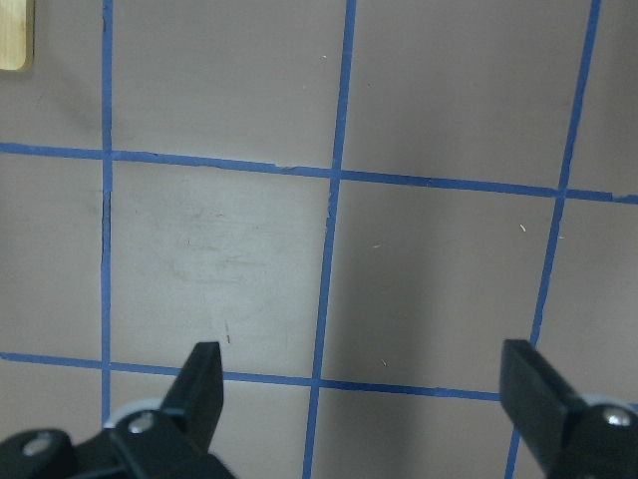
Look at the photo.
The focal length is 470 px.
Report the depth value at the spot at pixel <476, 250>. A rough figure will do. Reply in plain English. The camera depth at the spot at pixel <476, 250> is 20 in.
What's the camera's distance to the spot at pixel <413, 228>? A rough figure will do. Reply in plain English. The camera is separated from the spot at pixel <413, 228> by 20 in.
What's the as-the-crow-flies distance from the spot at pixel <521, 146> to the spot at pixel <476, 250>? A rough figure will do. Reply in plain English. The distance of the spot at pixel <521, 146> from the spot at pixel <476, 250> is about 5 in.
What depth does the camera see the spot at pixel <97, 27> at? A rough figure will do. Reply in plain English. The spot at pixel <97, 27> lies at roughly 18 in from the camera.
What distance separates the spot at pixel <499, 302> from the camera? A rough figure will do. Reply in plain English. The spot at pixel <499, 302> lies at roughly 20 in from the camera.
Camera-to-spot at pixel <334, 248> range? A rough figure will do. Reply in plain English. The spot at pixel <334, 248> sits 20 in from the camera.
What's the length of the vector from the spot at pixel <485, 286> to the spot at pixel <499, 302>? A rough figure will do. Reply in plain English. The spot at pixel <485, 286> and the spot at pixel <499, 302> sit about 1 in from each other.
